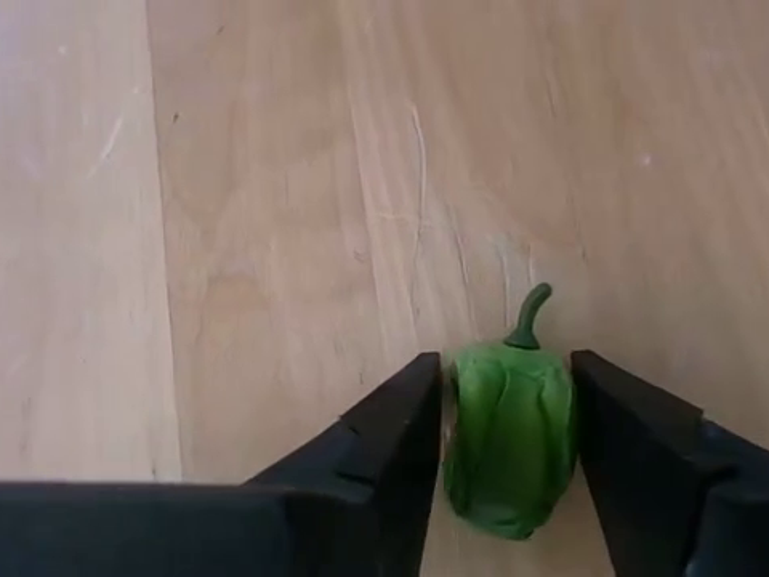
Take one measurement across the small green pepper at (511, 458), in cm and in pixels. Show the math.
Physical size ≈ 4.0 cm
Edges: (511, 330), (511, 539)
Apparent size = 539 - 330 = 209 px
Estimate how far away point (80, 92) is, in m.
0.126
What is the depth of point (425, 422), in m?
0.083
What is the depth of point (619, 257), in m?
0.112
